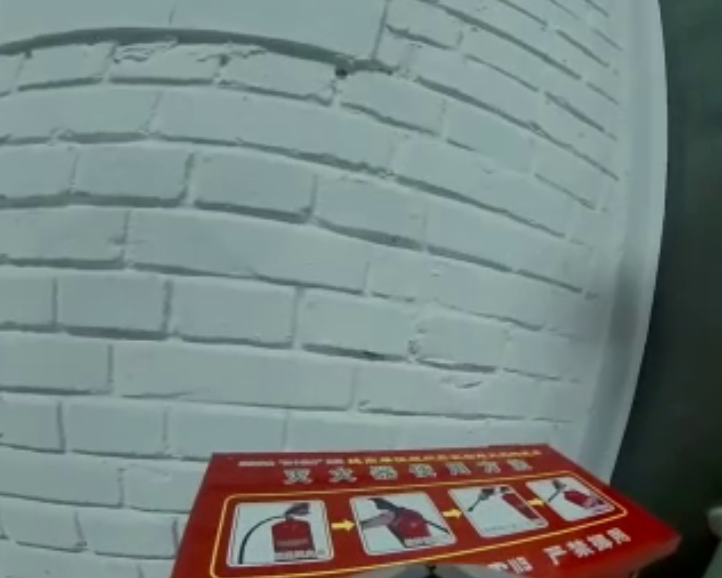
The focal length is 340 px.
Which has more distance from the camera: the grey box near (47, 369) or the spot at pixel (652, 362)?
Not found

